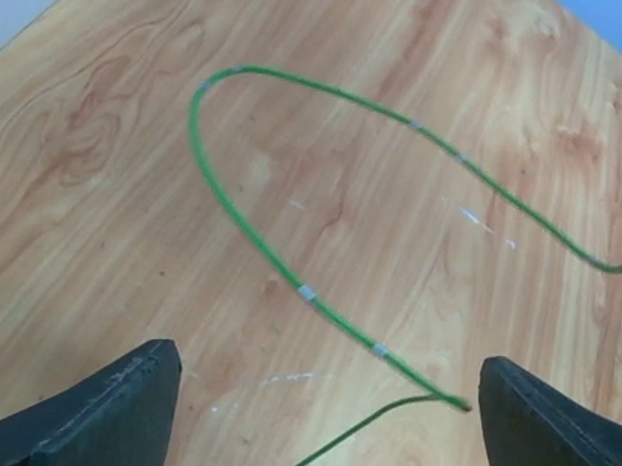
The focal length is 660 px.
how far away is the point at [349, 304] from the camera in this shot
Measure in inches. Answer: 12.4 inches or so.
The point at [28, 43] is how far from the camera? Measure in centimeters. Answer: Depth: 30.8 centimeters.
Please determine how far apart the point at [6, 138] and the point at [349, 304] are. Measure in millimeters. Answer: Estimated: 166 millimeters.
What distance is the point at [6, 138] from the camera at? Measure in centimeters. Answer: I'd estimate 28.0 centimeters.
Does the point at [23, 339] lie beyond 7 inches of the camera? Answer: yep
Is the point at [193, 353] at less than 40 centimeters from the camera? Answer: yep
